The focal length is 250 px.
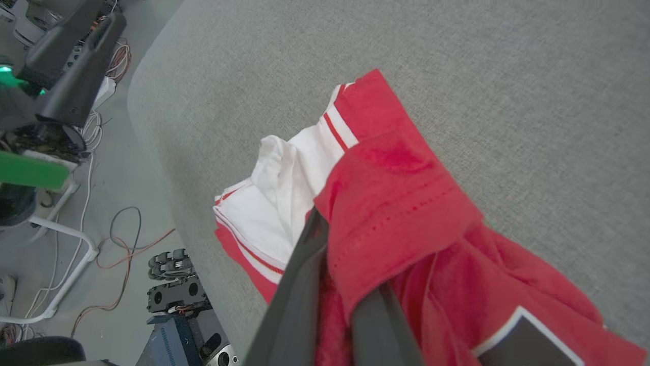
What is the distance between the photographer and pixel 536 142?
143 mm

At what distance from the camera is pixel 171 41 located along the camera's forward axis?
39.6cm

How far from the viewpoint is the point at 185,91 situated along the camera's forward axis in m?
0.334

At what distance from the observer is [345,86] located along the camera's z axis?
19.6cm

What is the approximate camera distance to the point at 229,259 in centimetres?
23.7

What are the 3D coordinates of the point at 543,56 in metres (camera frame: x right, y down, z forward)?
(0.139, -0.080, 0.154)

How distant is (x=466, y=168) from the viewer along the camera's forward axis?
156mm

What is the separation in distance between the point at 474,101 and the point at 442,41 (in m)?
0.057

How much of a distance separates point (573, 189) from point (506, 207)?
3.3 cm

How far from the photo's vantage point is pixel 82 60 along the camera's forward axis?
158 millimetres

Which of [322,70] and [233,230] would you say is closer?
[233,230]

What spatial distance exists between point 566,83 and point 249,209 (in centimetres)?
22.2

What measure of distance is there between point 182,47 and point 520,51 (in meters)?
0.417

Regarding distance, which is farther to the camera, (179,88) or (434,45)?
(179,88)

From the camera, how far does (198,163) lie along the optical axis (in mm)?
288

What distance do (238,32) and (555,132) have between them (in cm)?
33.1

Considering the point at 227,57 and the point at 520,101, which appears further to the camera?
the point at 227,57

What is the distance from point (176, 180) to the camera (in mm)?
307

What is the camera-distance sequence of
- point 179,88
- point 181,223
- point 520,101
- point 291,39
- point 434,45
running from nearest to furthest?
point 520,101, point 434,45, point 291,39, point 181,223, point 179,88

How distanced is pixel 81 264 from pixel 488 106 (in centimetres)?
174.5

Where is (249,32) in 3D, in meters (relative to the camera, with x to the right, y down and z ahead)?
(-0.090, -0.178, 0.294)

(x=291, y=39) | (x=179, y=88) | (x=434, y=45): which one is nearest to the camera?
(x=434, y=45)

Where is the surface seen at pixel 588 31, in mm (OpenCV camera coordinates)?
(166, -95, 147)
